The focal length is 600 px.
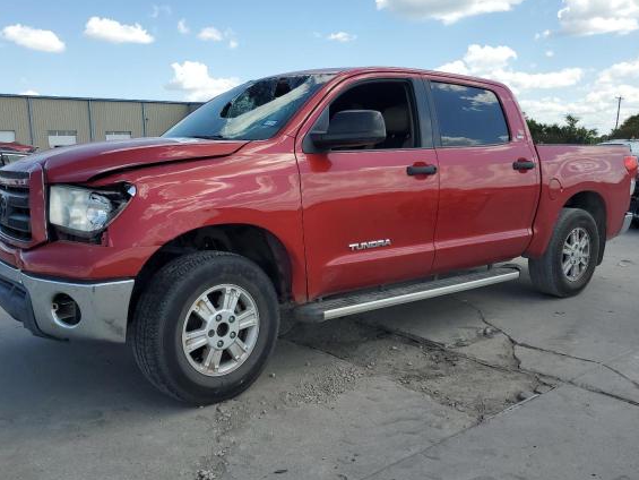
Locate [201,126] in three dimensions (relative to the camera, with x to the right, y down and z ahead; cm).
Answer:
(-82, -79, 418)

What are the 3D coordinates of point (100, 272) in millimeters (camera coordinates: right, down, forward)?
(-1060, 156, 2873)

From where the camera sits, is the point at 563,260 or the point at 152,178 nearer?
the point at 152,178

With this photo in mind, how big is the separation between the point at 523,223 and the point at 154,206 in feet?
10.3

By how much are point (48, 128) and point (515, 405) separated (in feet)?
148

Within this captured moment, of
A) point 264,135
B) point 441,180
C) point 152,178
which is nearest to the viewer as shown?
point 152,178

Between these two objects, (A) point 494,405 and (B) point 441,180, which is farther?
(B) point 441,180

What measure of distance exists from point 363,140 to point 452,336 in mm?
1791

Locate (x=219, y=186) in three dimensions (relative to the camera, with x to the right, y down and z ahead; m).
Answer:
(-0.53, -0.29, 3.18)

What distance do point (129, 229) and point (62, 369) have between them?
1506mm

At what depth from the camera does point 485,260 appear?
4756 millimetres

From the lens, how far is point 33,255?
9.98ft

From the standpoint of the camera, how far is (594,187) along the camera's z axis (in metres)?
5.57

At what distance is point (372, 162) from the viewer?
3.81 meters

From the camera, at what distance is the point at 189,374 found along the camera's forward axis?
3115 mm

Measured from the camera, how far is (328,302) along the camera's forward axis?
375 centimetres

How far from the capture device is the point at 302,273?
11.7ft

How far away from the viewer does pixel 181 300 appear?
3.03 metres

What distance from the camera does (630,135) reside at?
213ft

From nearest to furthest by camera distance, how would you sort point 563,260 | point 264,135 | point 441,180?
1. point 264,135
2. point 441,180
3. point 563,260

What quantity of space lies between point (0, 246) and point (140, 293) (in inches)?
36.1

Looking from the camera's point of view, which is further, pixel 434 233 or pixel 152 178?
pixel 434 233

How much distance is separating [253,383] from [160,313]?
0.85 meters
